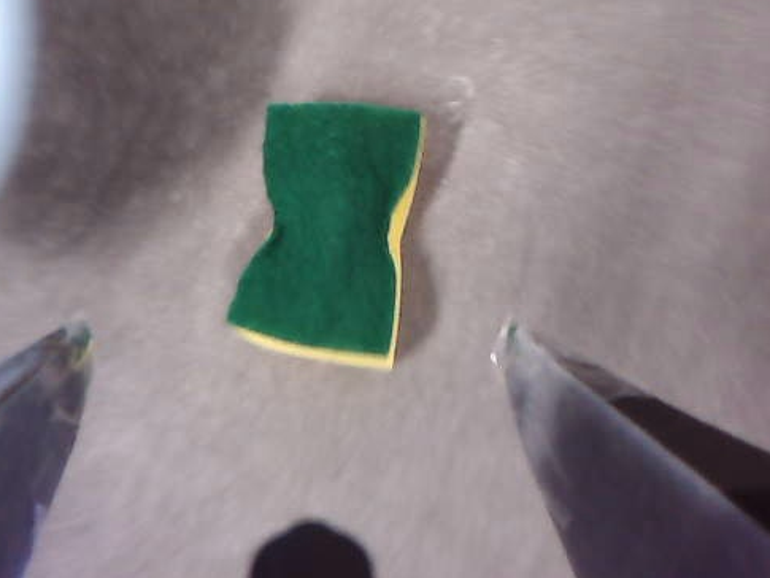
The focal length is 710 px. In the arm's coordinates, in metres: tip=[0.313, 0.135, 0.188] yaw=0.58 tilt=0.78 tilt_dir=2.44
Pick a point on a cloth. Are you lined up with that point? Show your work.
Cloth: pixel (331, 232)
Going straight down, the gripper lands at: (418, 435)
Error right in the picture ≈ -0.026 m
Error up in the picture ≈ 0.073 m
Picture right, in the arm's axes = (cos(yaw), sin(yaw)) = (cos(0.58), sin(0.58)) = (0.836, 0.548)
Picture up, in the arm's axes = (-sin(yaw), cos(yaw)) = (-0.548, 0.836)
Move = error right × picture right + error up × picture up = -0.026 × (0.836, 0.548) + 0.073 × (-0.548, 0.836) = (-0.062, 0.047) m
New position = tip + move = (0.313, 0.135) + (-0.062, 0.047) = (0.251, 0.182) m
Distance to move = √((-0.062)² + 0.047²) = 0.078 m
Lined up (within 0.02 m)? 0.078 ≥ 0.02, so no
